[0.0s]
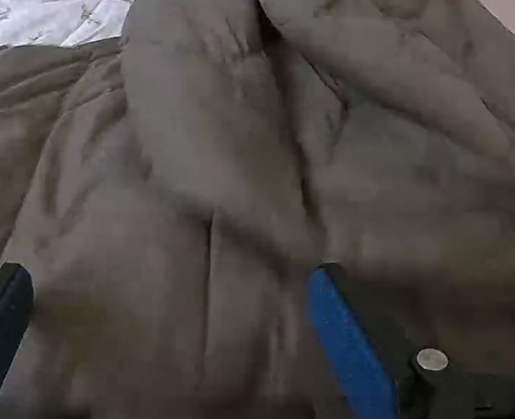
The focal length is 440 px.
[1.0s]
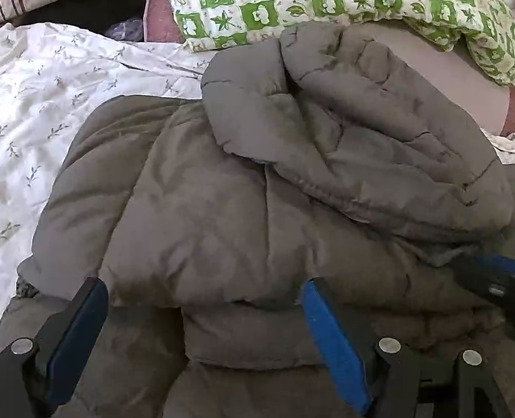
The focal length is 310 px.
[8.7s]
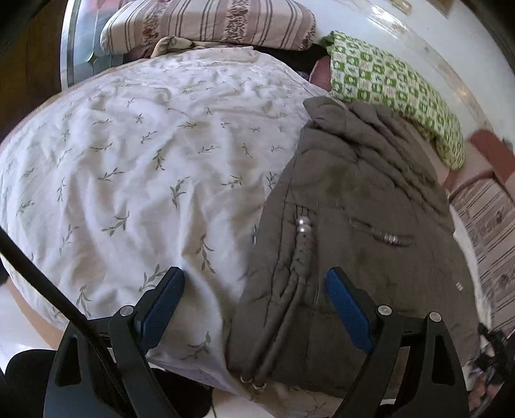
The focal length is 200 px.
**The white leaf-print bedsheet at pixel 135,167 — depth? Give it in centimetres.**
about 12.9 centimetres

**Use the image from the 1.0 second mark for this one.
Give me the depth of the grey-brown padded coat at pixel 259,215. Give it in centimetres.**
about 14.8 centimetres

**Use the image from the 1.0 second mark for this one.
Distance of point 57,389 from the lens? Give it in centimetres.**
about 5.7 centimetres

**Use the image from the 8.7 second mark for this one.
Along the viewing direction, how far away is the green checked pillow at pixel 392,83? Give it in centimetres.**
about 42.8 centimetres

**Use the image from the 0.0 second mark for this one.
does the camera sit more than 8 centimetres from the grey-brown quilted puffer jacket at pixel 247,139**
yes

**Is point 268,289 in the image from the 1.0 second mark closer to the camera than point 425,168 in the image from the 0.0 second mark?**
yes

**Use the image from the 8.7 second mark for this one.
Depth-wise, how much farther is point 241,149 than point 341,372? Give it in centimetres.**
about 10.2 centimetres

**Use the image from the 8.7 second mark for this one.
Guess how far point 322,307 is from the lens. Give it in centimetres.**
about 10.6 centimetres

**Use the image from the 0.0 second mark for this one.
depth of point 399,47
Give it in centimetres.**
about 16.9 centimetres

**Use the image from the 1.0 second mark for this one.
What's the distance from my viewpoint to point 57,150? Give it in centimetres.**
about 25.2 centimetres

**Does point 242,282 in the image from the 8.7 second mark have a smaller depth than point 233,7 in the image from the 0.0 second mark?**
yes

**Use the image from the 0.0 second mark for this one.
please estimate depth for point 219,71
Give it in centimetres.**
about 16.1 centimetres

